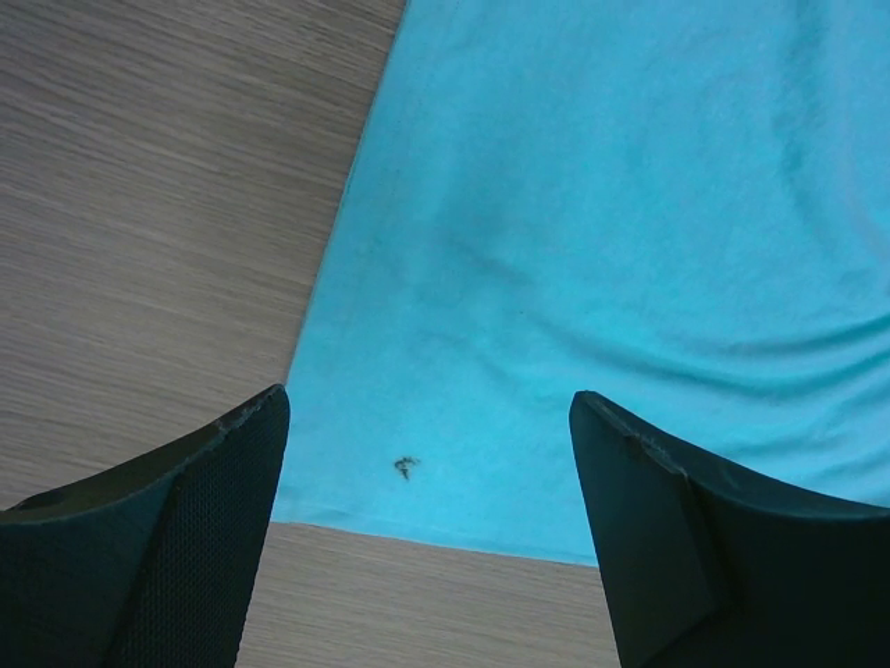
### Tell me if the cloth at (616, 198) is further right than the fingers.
Yep.

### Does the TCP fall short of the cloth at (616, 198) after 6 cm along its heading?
Yep.

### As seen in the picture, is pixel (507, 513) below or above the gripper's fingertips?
Below.

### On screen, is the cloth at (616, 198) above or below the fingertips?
Above.

